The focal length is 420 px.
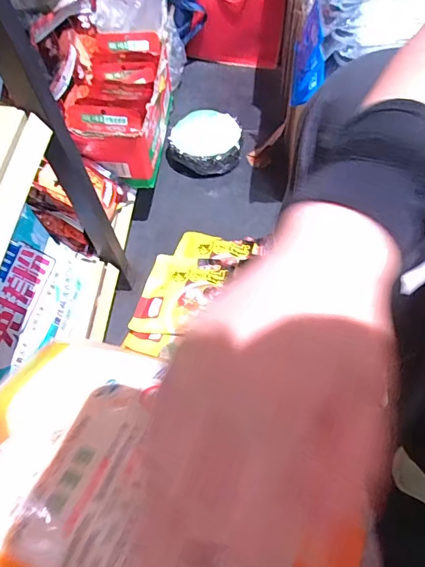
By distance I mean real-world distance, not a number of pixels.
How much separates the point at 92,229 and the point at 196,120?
49.5 cm

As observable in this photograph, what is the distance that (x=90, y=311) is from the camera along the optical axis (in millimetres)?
686

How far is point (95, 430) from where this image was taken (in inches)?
8.89

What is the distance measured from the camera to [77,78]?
737mm

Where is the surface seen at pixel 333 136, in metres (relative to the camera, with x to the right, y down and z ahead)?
(0.108, -0.131, 0.379)

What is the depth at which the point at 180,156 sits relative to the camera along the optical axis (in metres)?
0.969

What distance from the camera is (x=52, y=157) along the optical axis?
0.526 meters

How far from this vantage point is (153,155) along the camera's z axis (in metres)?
0.796

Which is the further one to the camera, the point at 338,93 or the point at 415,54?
the point at 338,93

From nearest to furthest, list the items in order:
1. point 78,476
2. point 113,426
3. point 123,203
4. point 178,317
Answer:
point 78,476 → point 113,426 → point 178,317 → point 123,203

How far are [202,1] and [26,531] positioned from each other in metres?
1.223

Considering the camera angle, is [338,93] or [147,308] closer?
[338,93]

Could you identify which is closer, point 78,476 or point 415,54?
point 78,476

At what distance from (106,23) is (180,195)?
363 mm

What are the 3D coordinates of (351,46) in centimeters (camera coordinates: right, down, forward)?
(20.3, -34.6, 61.9)

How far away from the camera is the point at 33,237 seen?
58.9 centimetres

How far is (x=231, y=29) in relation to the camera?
1.148 meters

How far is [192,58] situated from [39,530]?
1.277 m

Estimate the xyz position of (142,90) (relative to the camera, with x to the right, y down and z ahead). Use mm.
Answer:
(-125, -345, 758)

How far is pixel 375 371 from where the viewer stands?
149 mm

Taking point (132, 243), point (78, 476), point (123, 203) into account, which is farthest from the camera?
point (132, 243)

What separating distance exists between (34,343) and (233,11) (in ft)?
3.260

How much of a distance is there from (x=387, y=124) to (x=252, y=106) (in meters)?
1.006
